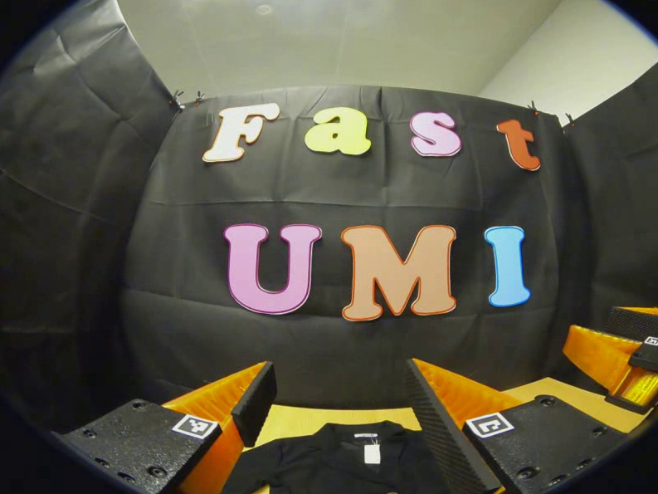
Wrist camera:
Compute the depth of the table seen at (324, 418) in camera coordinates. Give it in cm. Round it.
57
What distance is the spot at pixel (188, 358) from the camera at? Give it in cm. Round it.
66
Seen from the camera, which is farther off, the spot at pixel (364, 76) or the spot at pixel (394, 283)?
spot at pixel (364, 76)
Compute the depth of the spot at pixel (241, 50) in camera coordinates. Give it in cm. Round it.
156
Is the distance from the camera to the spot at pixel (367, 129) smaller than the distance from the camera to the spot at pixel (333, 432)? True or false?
false
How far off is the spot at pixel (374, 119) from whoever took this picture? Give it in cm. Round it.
82
